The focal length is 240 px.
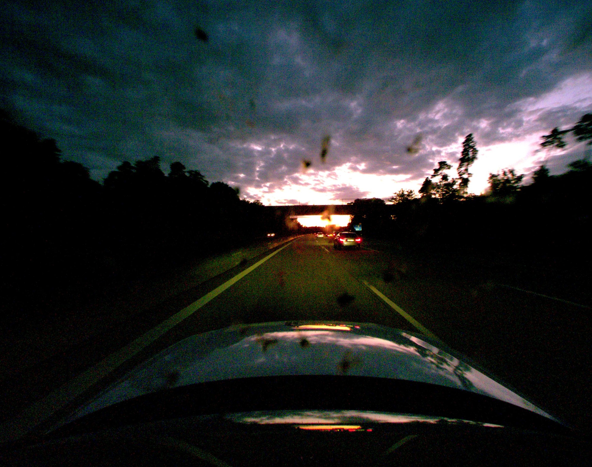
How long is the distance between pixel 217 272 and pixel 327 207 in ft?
123

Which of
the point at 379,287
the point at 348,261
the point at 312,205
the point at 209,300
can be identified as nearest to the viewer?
the point at 209,300

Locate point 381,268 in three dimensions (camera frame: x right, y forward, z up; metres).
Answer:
(3.39, 9.36, -1.37)

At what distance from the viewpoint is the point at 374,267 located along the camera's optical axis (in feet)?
31.7

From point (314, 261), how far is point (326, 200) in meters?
33.1

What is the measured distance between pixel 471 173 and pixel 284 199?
227 feet

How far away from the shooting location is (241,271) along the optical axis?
904 cm

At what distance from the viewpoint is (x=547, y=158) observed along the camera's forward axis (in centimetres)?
6426

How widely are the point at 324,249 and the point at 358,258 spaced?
6.72m

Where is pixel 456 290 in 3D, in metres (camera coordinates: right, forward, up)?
(3.98, 5.86, -1.38)

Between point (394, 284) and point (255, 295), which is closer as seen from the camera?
point (255, 295)

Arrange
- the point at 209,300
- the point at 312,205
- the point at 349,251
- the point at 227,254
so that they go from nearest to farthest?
the point at 209,300, the point at 227,254, the point at 349,251, the point at 312,205

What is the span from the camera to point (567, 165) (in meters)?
43.7

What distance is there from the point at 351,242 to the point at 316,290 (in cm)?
1272

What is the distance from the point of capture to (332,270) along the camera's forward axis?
29.5ft

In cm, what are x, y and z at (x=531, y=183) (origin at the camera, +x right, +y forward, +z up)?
(5968, 5915, 1255)

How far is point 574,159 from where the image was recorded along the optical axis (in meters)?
42.8

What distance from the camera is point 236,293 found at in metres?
5.82

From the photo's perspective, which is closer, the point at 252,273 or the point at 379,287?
the point at 379,287

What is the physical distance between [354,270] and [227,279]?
4538 mm

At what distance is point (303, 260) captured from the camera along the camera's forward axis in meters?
12.3

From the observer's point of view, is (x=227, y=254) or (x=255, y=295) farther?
(x=227, y=254)

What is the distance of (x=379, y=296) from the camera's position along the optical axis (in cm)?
542
